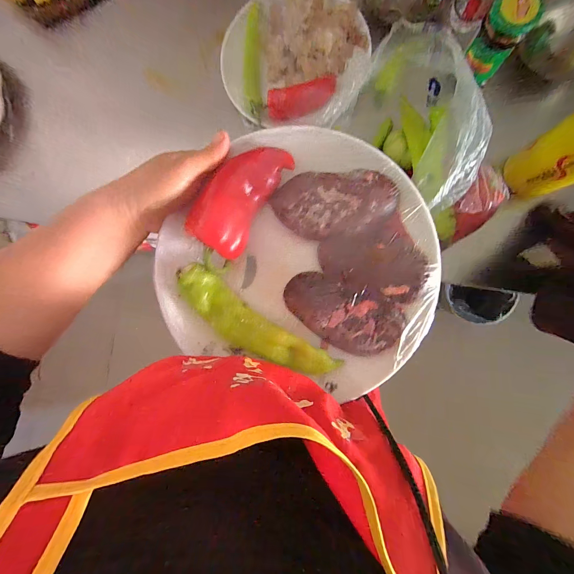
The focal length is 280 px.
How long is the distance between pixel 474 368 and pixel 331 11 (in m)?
0.739

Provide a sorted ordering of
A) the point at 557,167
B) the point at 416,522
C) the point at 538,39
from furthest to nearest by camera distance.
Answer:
1. the point at 538,39
2. the point at 557,167
3. the point at 416,522

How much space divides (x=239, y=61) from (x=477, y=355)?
2.469ft

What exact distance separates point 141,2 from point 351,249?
2.401 feet

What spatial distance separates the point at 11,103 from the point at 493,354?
1091mm

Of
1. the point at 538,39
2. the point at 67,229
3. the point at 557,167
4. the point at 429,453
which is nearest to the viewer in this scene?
the point at 67,229

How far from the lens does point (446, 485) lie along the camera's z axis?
0.583m

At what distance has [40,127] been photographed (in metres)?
0.598

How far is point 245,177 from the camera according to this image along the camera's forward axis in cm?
25.0

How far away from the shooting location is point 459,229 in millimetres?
426

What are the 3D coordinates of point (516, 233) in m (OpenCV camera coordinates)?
(0.428, -0.100, 0.520)

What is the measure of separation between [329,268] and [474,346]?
51.3 centimetres

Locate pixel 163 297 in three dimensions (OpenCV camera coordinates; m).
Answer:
(-0.119, 0.010, 0.269)

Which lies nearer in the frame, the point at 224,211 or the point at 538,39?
the point at 224,211

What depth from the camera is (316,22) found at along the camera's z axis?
48.4 cm

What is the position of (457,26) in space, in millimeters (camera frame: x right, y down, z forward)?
(297, -453, 485)

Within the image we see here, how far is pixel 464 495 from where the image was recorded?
21.51 inches

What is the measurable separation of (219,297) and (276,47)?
1.624 feet

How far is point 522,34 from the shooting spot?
385 millimetres

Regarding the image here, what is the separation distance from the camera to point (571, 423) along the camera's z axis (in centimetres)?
30.4

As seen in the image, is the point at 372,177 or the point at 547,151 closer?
the point at 372,177

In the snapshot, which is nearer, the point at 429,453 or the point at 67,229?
the point at 67,229

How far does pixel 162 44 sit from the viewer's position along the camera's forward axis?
0.627m
